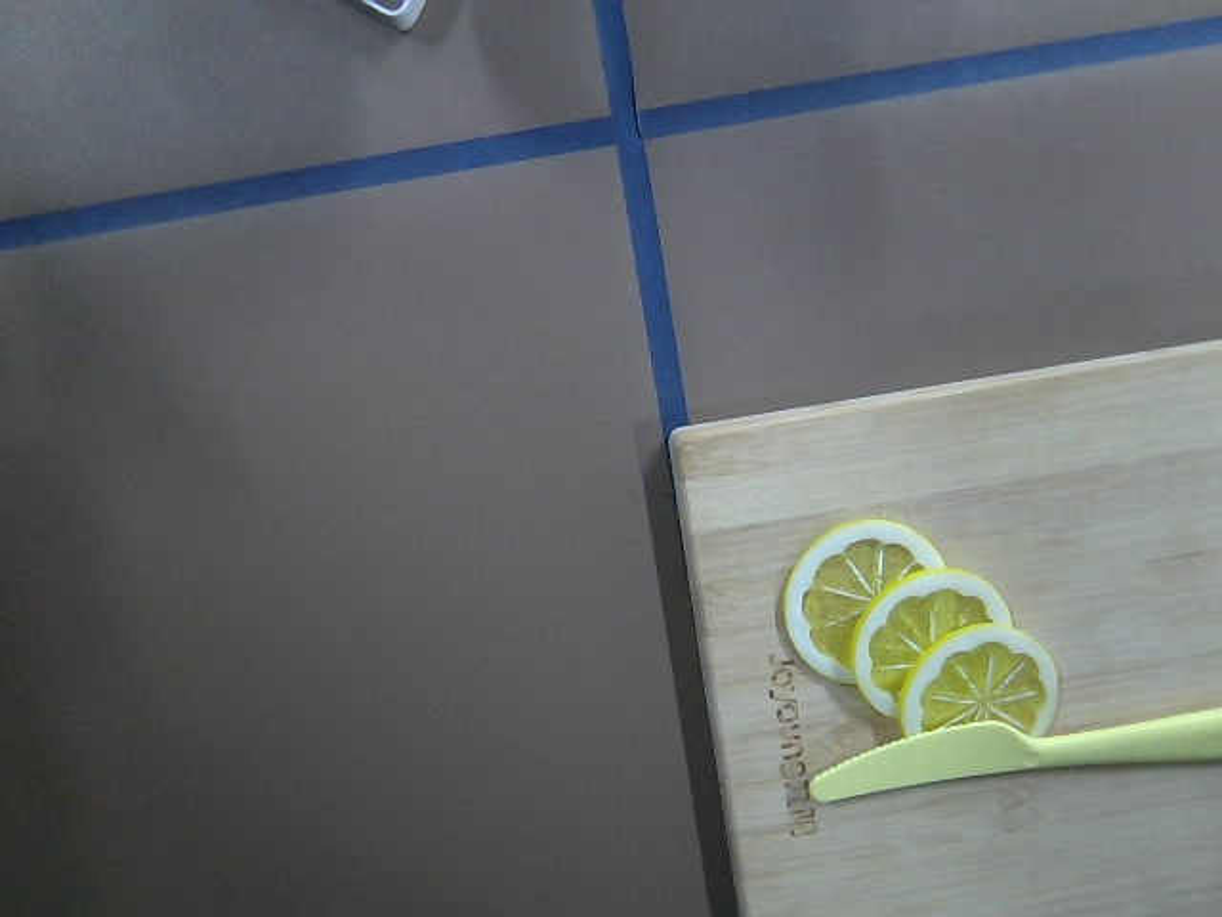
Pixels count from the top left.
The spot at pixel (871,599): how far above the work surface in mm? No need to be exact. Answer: 19 mm
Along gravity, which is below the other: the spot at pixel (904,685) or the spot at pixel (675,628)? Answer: the spot at pixel (675,628)
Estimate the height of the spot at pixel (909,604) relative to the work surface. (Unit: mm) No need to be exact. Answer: 23 mm
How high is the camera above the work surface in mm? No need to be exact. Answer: 317 mm
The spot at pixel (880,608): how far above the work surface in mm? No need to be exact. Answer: 24 mm
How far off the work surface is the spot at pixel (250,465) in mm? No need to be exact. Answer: 0 mm
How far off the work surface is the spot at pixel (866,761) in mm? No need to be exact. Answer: 18 mm
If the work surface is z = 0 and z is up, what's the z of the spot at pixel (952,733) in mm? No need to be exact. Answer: 22 mm
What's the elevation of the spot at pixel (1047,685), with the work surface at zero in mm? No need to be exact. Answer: 19 mm
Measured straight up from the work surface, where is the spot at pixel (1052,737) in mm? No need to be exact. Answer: 17 mm
